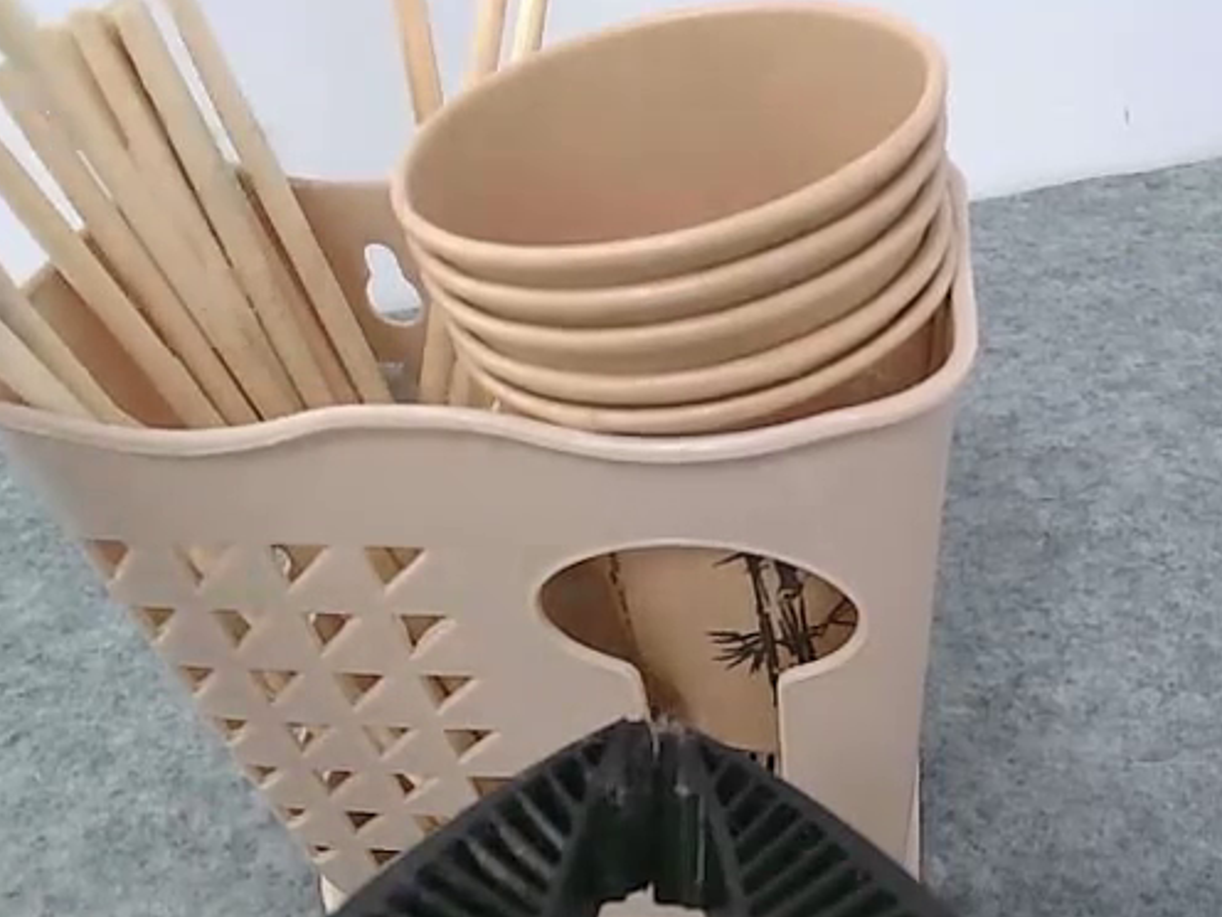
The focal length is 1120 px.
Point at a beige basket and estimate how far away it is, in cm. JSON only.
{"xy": [365, 693], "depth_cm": 19.5}
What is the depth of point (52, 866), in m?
0.285
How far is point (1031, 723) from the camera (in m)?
0.268
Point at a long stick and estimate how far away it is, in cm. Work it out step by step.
Pixel: (213, 403)
Opposite edges: (71, 283), (134, 236)
Apparent size = √((134 − 71)² + (283 − 236)²) = 79 px
True size ≈ 1.2 cm
Depth = focal length × true size ÷ apparent size = 1120 × 1.2 ÷ 79 = 17.0 cm
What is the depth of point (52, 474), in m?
0.155
